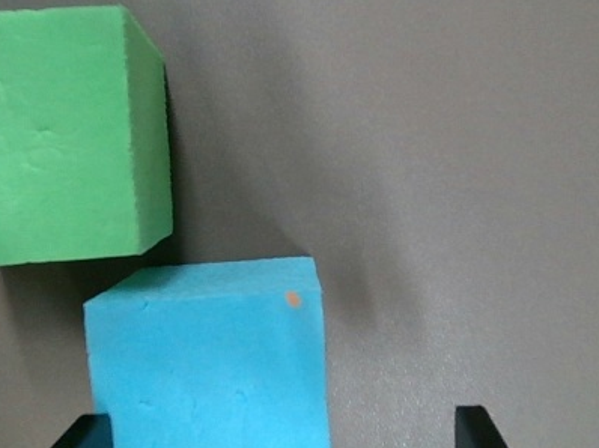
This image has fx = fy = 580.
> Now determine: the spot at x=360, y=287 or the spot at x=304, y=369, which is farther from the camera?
the spot at x=360, y=287
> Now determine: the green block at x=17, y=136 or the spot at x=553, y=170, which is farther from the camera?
the spot at x=553, y=170
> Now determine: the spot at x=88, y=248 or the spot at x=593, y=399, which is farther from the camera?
the spot at x=593, y=399
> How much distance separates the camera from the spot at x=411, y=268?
20.5 centimeters
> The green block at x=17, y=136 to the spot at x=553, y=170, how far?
17.1 centimeters
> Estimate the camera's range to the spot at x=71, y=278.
19.9 centimeters
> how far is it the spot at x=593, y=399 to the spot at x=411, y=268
8.6 centimeters
